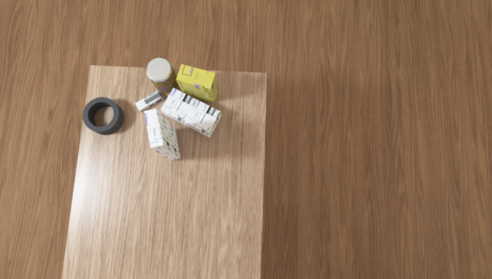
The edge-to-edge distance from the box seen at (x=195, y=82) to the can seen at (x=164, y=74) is 25 mm.
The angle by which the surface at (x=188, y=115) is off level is 0°.
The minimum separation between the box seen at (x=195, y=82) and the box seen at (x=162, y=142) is 114 mm.
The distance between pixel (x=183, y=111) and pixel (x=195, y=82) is 107 mm.
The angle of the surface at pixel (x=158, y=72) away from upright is 90°.
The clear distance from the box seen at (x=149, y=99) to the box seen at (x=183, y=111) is 27 mm.
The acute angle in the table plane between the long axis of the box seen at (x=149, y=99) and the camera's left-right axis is 33°.
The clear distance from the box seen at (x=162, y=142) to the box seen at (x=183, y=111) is 25 mm.
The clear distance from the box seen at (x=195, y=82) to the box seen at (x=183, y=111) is 7 mm.
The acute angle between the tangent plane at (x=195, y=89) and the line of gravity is 0°.
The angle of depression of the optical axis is 79°.
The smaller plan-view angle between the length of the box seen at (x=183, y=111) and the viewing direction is 66°.
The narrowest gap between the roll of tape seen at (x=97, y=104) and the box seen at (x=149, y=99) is 46 mm.
